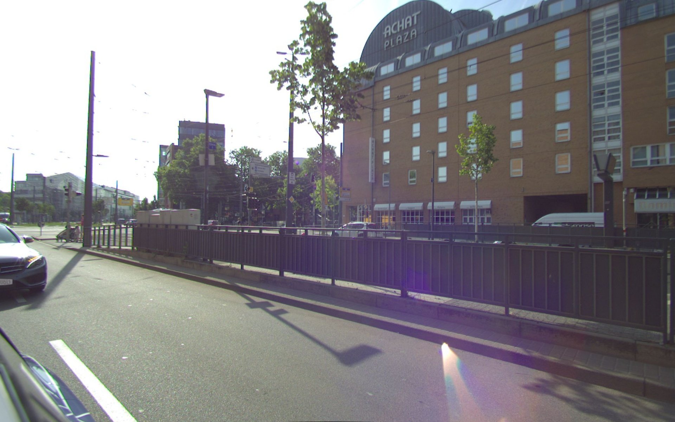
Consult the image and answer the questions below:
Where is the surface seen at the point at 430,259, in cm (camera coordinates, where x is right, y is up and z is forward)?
(134, -66, 482)

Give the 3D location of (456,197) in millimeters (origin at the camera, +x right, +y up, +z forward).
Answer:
(13489, 1258, 38150)

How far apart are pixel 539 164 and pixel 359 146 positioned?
22.4m

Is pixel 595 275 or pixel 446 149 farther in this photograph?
pixel 446 149

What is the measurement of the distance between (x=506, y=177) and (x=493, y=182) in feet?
4.32

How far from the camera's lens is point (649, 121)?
27.4 metres

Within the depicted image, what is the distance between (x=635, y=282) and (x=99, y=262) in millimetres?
13969

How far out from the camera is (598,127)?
98.1 ft

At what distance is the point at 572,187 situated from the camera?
30793 mm

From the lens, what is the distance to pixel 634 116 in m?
28.1

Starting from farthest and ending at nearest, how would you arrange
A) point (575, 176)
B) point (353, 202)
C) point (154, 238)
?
point (353, 202), point (575, 176), point (154, 238)

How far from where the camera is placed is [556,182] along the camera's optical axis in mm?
31624

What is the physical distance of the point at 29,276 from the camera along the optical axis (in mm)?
7460

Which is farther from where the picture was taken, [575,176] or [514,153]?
[514,153]

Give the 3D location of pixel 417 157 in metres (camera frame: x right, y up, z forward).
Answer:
(10.13, 6.11, 41.86)

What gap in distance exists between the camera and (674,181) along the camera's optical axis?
86.2 feet

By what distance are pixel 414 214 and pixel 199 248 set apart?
35.1 m

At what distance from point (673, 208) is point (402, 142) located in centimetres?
2534

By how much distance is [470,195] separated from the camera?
37099mm

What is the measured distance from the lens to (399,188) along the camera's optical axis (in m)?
43.3

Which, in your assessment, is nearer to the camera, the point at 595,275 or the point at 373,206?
the point at 595,275

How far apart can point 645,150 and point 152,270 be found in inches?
1396

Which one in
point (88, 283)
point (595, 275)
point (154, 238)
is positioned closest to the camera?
point (595, 275)
